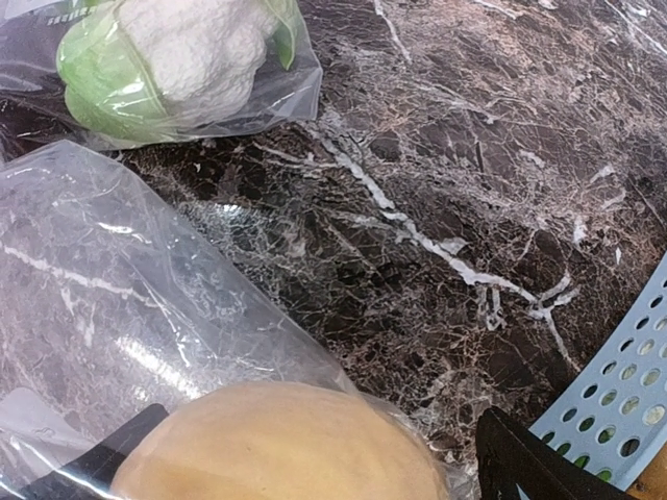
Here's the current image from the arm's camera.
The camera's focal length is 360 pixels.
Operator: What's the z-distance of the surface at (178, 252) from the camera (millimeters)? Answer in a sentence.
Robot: The surface at (178, 252) has a depth from the camera of 181 millimeters.
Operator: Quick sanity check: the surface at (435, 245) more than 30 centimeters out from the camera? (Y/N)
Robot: N
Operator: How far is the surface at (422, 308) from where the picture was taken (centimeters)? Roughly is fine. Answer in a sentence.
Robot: The distance from the camera to the surface at (422, 308) is 16 centimeters.
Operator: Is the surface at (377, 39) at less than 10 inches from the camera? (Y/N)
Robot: Y
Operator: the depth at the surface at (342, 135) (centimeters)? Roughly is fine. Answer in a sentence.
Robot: The distance between the lens and the surface at (342, 135) is 18 centimeters.
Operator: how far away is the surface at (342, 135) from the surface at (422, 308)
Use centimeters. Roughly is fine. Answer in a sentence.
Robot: The surface at (422, 308) and the surface at (342, 135) sit about 10 centimeters from each other.
